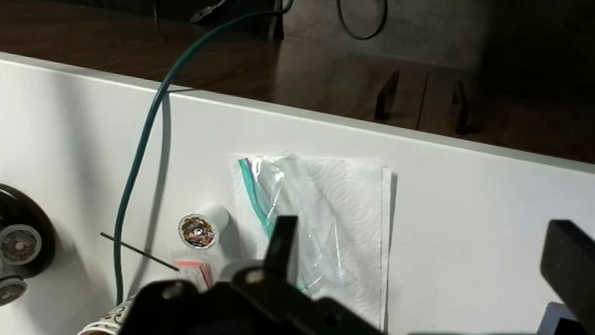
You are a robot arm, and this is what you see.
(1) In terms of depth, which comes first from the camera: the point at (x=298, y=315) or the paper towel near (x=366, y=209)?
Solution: point at (x=298, y=315)
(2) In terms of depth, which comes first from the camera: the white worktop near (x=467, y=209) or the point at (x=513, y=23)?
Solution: white worktop near (x=467, y=209)
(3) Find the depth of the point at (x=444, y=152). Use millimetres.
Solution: 453
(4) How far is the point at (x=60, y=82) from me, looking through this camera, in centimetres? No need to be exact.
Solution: 56
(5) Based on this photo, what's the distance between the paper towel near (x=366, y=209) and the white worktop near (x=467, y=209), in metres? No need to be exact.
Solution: 0.11
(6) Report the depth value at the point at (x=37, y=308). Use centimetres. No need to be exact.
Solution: 72
